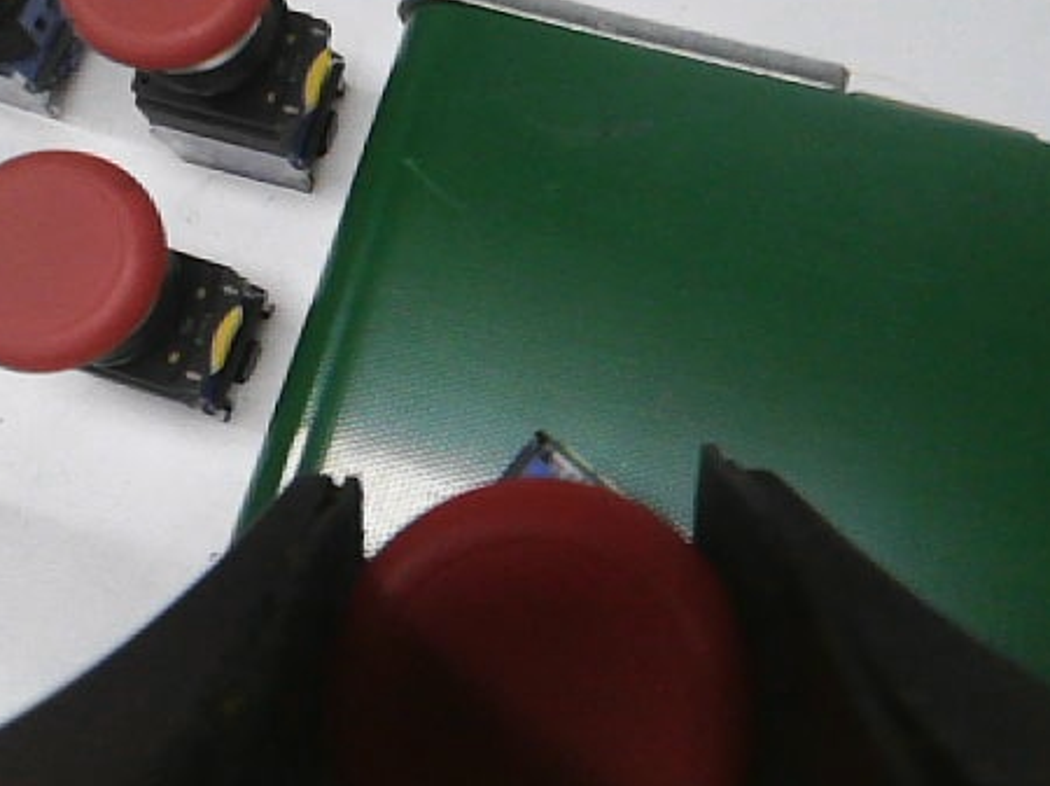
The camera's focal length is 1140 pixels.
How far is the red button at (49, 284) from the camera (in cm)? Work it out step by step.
Real span ~ 3.6 cm
Edge pixels: (49, 152), (49, 369)
Span in pixels = 369 - 152 = 217 px
Distance from the camera = focal length * real span / span in pixels = 1140 * 3.6 / 217 = 18.9 cm
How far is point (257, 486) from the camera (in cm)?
18.6
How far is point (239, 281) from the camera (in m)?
0.22
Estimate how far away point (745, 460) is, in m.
0.18
